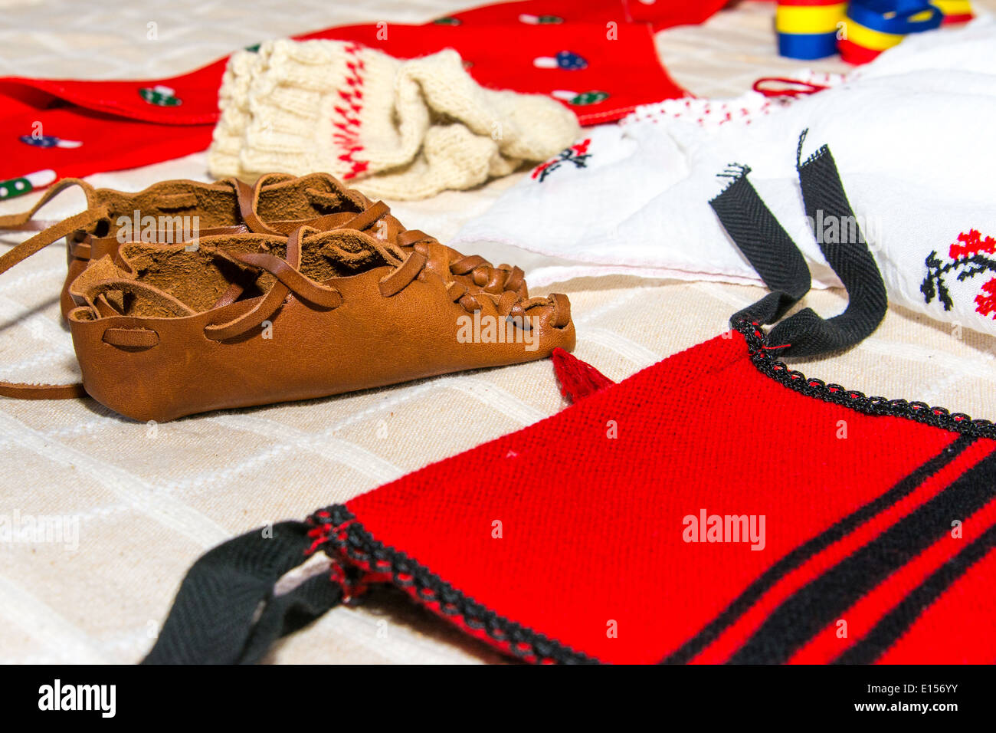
range to the black woven strap located at x=793, y=264: 65 cm
the spot at x=522, y=58 distance from viewpoint: 96 cm
the brown leather shoe located at x=288, y=319 or the knitted cream wool sock located at x=375, y=121 in front: the brown leather shoe
closer to viewer the spot at x=587, y=622 vs the spot at x=142, y=371: the spot at x=587, y=622
lens-to-spot at x=638, y=251 distance: 67 cm
